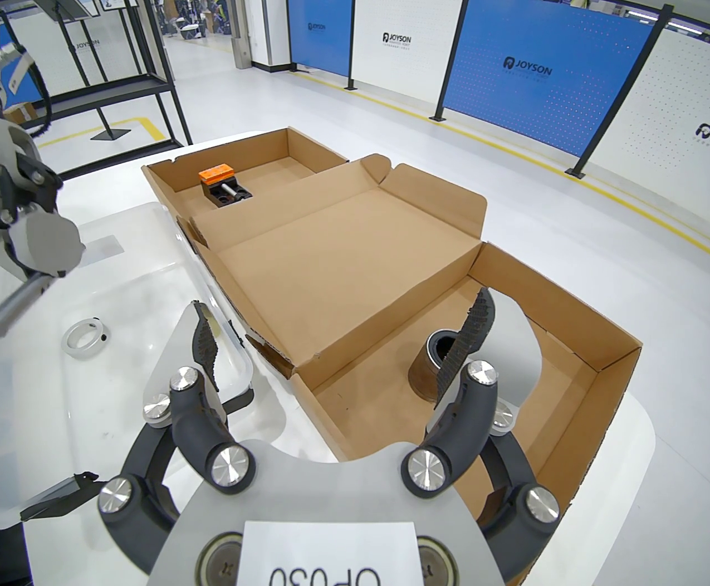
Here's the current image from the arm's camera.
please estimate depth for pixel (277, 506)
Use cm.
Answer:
5.4
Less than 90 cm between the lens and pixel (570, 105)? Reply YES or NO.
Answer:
NO
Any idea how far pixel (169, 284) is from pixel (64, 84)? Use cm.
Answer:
450.8
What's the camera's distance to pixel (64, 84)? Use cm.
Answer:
256.7
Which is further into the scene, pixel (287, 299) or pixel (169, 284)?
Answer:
pixel (169, 284)
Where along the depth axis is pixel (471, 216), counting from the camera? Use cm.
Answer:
38.4
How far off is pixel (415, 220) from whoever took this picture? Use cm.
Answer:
40.9
